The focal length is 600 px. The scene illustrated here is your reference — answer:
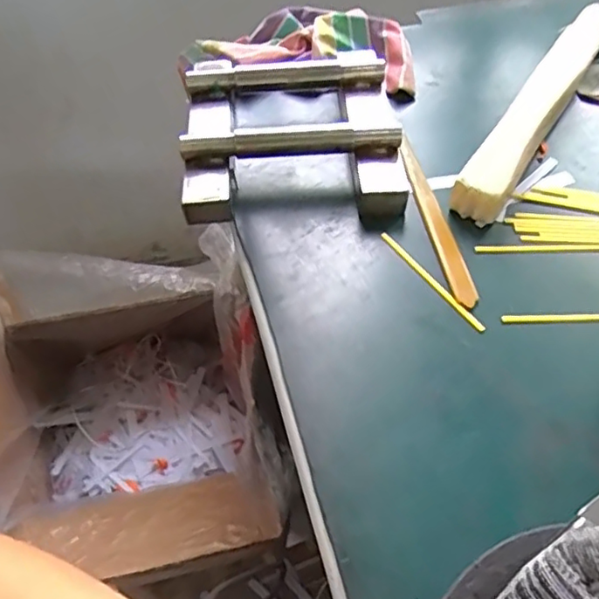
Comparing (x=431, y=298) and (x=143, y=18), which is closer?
(x=431, y=298)

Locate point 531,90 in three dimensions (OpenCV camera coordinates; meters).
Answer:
(0.206, -0.186, 0.531)

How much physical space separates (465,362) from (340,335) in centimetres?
8.6

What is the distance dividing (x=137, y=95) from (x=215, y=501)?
0.76 metres

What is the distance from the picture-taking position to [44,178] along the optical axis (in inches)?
46.42

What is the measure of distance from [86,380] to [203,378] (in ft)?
0.66

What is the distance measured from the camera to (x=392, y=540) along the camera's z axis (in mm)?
328

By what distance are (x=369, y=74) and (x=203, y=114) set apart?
155mm

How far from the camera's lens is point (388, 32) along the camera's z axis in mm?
593

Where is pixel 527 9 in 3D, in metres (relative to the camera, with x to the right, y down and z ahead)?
(0.279, -0.354, 0.730)

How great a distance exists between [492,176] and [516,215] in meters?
0.04

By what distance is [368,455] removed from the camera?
363 millimetres

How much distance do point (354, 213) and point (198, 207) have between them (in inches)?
4.99

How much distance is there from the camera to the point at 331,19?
0.61m

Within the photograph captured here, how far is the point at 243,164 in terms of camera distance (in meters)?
0.52

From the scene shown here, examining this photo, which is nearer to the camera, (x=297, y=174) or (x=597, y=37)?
(x=297, y=174)

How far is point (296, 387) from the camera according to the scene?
39.3 centimetres

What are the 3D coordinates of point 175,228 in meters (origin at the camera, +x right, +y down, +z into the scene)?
(-0.277, -0.160, 1.341)

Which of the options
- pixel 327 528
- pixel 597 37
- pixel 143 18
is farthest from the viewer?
pixel 143 18

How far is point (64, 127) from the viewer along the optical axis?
109.3 cm

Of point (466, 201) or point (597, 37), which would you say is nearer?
point (466, 201)

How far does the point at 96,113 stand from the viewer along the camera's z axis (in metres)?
1.10

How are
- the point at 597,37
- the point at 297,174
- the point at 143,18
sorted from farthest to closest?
1. the point at 143,18
2. the point at 597,37
3. the point at 297,174
